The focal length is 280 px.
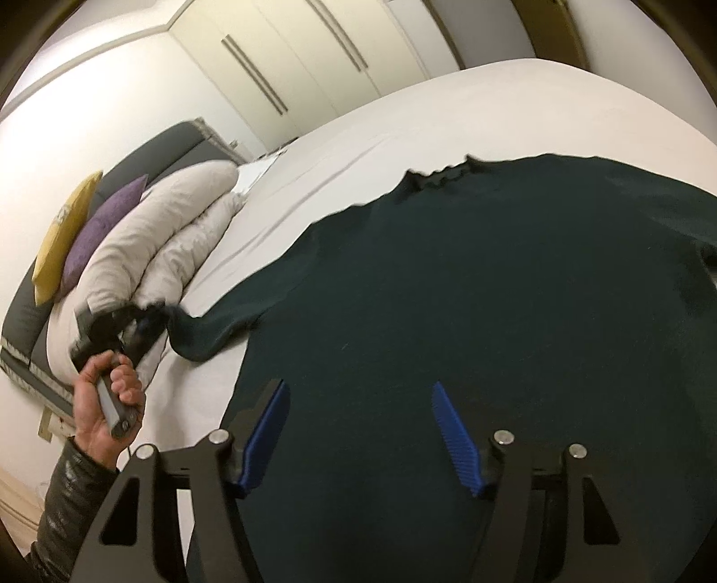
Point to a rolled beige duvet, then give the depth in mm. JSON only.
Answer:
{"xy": [170, 233], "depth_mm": 648}

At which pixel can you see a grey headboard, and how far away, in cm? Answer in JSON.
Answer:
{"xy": [152, 153], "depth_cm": 111.9}

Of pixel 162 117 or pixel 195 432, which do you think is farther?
pixel 162 117

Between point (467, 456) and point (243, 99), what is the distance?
2581 millimetres

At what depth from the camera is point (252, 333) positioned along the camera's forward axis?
1.094 ft

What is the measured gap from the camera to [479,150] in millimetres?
302

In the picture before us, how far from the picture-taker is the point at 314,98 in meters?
1.742

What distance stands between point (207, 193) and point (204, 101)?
5.485 feet

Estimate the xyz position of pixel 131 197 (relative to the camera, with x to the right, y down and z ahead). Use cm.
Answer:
(-70.0, -34.6, 59.2)

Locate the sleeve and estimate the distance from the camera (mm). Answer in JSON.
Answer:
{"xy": [201, 332], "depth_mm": 398}

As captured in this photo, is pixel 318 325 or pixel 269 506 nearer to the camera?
pixel 269 506

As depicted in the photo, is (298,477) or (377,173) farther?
(377,173)

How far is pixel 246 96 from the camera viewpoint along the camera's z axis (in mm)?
1643

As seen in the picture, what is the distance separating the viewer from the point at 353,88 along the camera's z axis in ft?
5.456

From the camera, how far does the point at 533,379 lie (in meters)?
0.129

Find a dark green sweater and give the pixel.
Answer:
[471,292]

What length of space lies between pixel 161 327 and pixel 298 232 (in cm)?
28.2

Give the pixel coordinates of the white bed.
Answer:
(448, 102)

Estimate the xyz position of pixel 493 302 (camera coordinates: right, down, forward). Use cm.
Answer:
(9.8, -0.4, 17.7)

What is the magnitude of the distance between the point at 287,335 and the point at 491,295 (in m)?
0.206

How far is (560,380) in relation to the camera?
0.119m

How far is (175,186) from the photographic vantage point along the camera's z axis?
660 mm
